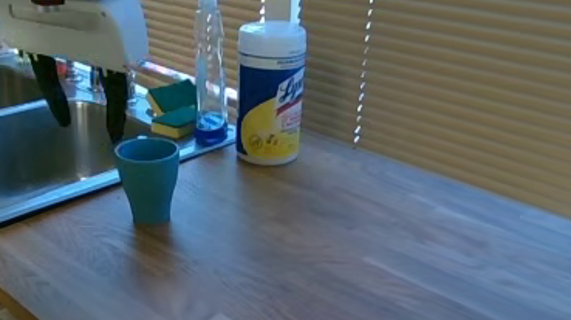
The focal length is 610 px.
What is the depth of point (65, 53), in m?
0.66
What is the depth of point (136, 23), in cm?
61.2
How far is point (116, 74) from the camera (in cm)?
65.8
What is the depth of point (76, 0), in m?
0.60
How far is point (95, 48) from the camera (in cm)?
63.2
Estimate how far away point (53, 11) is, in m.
0.64
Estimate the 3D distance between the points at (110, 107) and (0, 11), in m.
0.16
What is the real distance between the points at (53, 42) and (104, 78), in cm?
6.9
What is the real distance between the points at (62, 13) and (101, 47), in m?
0.06
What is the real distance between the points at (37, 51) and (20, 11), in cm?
4.6
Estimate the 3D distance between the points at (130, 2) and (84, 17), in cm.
5.3
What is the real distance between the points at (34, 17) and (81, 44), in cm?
6.8
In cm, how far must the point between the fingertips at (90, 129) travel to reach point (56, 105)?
4.8
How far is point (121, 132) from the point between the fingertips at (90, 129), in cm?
4.9
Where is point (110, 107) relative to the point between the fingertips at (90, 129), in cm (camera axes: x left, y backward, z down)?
-3.5, 6.0, -1.2
